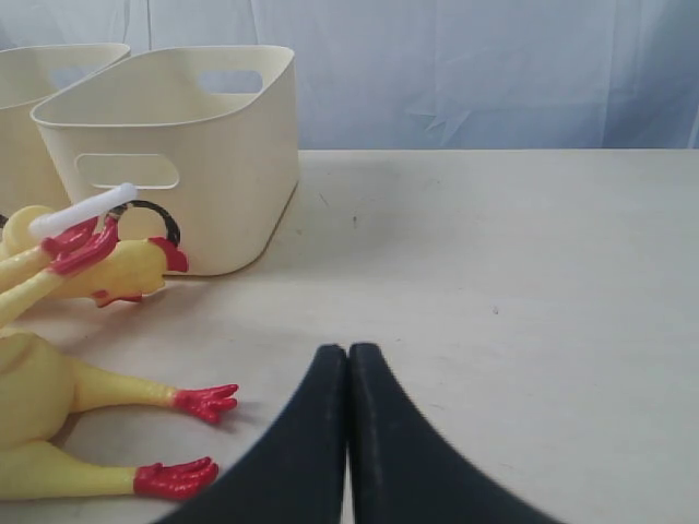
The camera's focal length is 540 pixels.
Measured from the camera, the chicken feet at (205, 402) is 332 mm away.
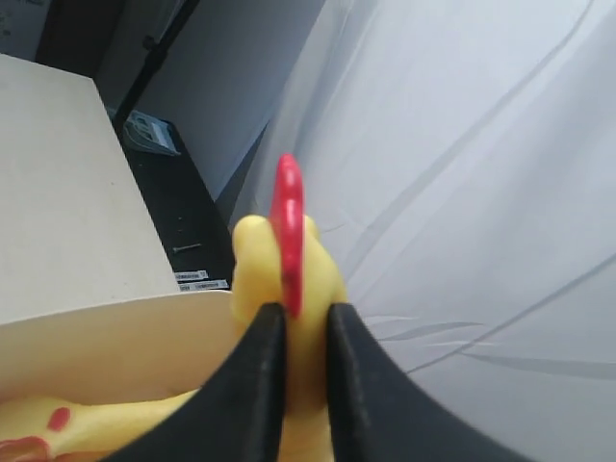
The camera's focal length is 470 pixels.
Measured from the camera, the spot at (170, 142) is 1119 mm away.
